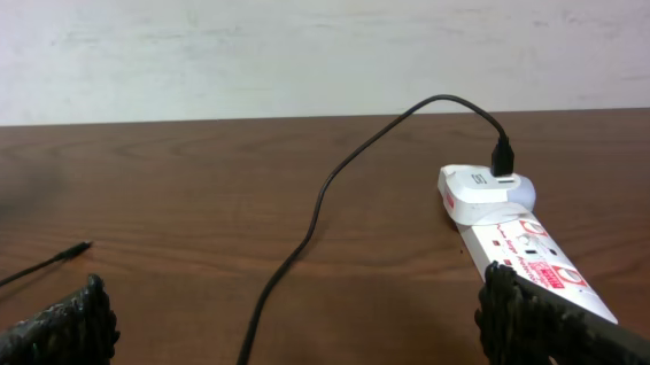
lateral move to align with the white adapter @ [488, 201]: right by 16.7 centimetres
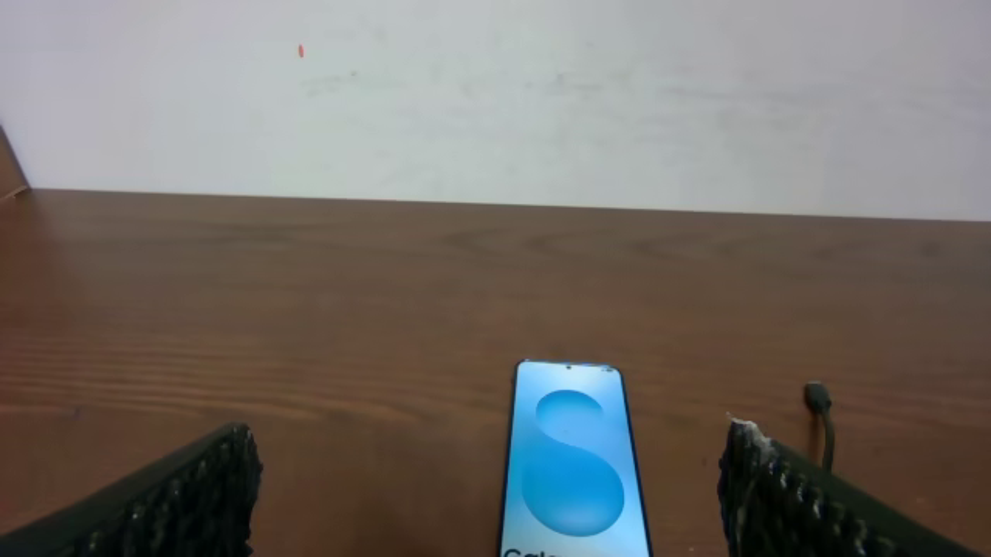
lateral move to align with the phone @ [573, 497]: right by 4.0 centimetres
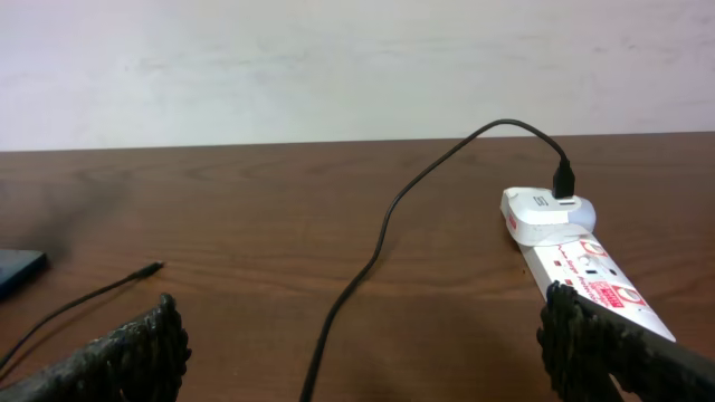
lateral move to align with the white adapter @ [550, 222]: right by 16.7 centimetres
